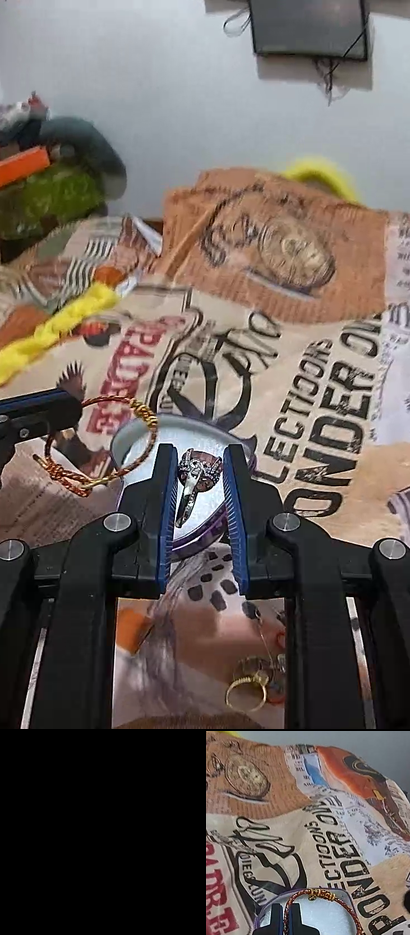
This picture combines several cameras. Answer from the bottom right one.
| the spot at x=250, y=873 z-depth | 23.3 cm. |
| depth order the spot at x=301, y=876 vs the spot at x=332, y=849 - farther | The spot at x=332, y=849. |
| the spot at x=234, y=742 camera depth | 52.5 cm. |
